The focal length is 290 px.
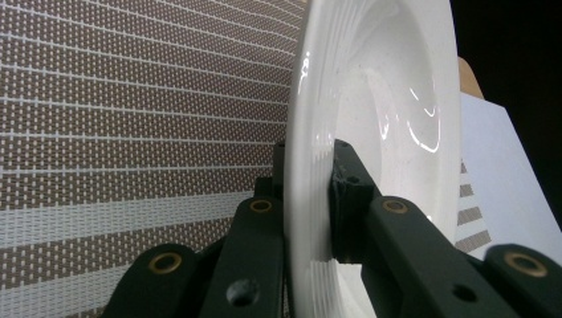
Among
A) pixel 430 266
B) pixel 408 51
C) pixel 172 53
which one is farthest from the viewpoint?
pixel 408 51

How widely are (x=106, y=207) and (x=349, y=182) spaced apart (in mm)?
86

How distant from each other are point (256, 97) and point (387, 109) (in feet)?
0.279

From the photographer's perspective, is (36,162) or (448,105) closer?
(36,162)

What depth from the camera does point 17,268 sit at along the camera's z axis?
0.279ft

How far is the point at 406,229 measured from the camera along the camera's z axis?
0.214 ft

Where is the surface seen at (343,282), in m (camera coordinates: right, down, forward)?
(0.028, 0.054, 0.126)

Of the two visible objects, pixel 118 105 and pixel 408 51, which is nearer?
pixel 118 105

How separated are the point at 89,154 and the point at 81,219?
0.95 inches

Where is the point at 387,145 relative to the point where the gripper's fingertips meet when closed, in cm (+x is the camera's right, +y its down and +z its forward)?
(5.9, -1.1, 7.4)

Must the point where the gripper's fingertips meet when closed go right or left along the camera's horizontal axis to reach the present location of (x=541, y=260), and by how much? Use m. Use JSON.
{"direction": "right", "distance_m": 0.044}

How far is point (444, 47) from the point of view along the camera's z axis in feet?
0.598

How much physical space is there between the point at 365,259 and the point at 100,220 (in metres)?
0.090

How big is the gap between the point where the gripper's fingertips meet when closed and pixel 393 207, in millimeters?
41

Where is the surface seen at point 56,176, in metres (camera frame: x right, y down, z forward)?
(-0.077, 0.006, 0.098)

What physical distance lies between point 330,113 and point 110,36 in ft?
0.357

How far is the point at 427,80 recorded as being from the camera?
184 millimetres

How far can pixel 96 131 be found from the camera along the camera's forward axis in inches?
4.33

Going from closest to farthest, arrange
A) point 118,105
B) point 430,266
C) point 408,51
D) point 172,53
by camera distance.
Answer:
point 430,266
point 118,105
point 172,53
point 408,51

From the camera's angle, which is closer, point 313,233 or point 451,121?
point 313,233

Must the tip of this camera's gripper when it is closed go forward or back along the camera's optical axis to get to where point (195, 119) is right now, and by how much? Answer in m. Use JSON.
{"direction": "forward", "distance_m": 0.026}

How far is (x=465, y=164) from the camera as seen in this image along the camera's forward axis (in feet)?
0.989

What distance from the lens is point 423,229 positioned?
0.065m

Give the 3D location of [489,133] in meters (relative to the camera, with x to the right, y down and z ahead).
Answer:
(0.280, -0.035, 0.382)

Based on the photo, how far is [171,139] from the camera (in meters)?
0.127

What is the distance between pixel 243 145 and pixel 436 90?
0.439 ft

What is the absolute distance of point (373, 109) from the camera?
0.591 ft
